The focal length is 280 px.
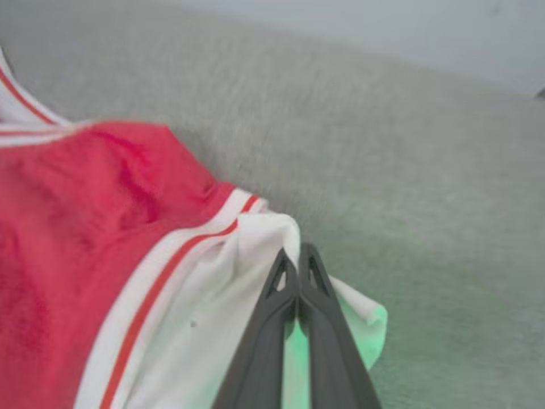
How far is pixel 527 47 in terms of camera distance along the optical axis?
245mm

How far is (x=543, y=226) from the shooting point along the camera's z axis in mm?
152

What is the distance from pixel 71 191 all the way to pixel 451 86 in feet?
0.786

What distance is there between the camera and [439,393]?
0.130 metres

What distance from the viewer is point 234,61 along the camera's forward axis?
18.6 centimetres

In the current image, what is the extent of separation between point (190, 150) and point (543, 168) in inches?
8.63

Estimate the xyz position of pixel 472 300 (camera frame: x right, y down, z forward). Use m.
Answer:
(0.106, 0.051, 0.141)

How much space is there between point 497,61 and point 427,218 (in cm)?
22.7

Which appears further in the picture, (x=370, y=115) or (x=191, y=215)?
(x=370, y=115)

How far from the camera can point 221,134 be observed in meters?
0.169

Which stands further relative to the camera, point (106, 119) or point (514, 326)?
point (106, 119)

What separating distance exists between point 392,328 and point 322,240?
56 millimetres

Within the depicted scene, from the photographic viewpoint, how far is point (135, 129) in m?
0.160

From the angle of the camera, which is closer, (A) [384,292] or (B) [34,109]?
(A) [384,292]

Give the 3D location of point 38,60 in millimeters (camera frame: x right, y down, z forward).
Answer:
(-161, -99, 194)

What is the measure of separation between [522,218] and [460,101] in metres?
0.083

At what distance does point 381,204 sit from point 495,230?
6.8 centimetres

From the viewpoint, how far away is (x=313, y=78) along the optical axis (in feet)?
0.594

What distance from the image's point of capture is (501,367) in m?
0.133

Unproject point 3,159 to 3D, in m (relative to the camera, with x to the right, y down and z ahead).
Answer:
(-0.151, -0.025, 0.160)

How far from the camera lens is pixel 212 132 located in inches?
6.69
